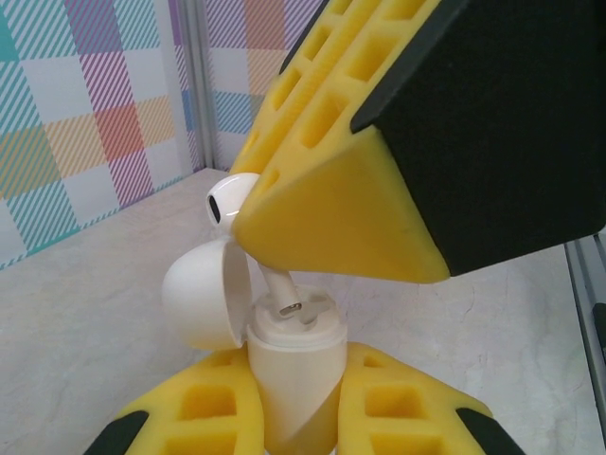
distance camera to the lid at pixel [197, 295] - 2.6 in
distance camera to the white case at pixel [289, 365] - 2.6 in
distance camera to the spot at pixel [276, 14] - 27.1 in
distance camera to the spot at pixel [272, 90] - 3.5 in
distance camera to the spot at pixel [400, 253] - 2.5 in
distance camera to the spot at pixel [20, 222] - 21.7 in
